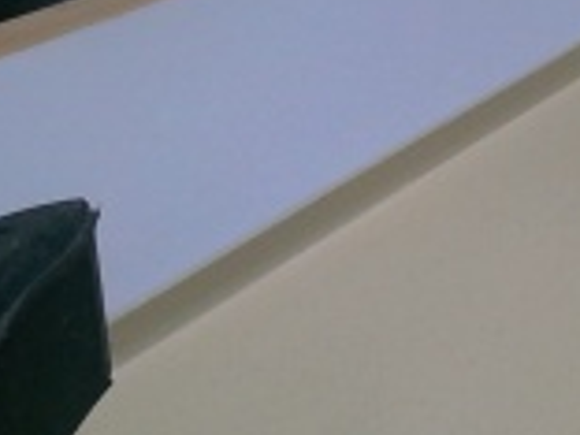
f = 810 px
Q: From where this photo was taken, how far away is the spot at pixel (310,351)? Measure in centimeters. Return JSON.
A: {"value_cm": 24.8}
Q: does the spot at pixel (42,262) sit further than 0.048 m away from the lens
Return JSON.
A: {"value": true}
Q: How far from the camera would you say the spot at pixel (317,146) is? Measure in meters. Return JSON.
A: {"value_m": 0.340}
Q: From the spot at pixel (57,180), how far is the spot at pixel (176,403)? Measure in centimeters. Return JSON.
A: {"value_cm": 13.9}
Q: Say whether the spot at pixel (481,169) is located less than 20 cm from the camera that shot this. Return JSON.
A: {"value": false}
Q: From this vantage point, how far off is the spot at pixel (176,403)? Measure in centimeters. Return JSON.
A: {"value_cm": 23.9}
